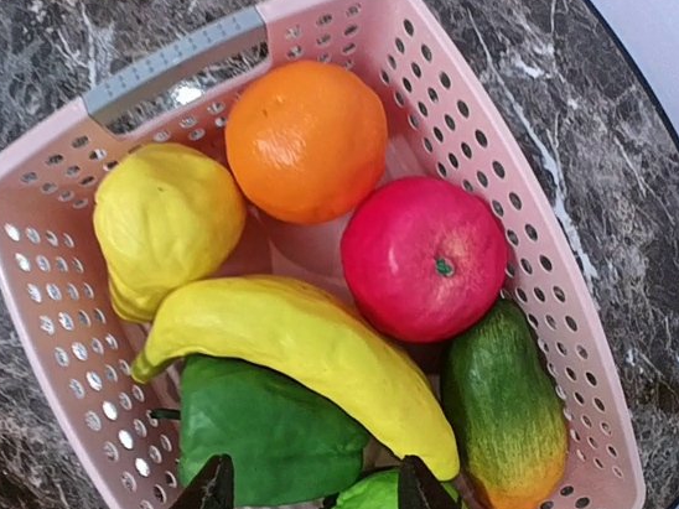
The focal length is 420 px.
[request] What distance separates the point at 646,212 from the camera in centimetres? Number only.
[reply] 25.3
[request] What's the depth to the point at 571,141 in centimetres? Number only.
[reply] 25.1
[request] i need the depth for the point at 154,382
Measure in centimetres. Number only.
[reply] 20.9
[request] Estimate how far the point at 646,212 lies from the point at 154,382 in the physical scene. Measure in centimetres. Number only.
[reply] 34.2
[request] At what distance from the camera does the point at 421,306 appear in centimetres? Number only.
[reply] 16.5
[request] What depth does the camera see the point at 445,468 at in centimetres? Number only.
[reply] 17.0
